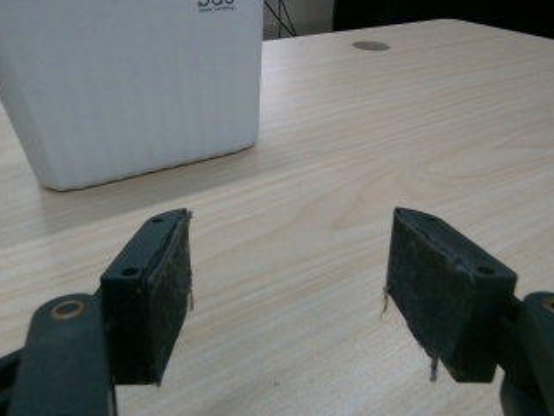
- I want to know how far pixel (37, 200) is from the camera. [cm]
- Roughly 20.5 centimeters.
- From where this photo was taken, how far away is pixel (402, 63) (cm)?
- Roughly 43.5 centimeters.
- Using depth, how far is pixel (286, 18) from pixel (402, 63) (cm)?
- Roughly 142.6 centimeters.
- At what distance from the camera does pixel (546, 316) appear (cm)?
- Roughly 6.3 centimeters.
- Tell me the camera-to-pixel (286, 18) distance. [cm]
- Roughly 168.1 centimeters.
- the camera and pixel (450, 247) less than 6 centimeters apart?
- No.
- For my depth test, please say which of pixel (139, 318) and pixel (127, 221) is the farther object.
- Pixel (127, 221).
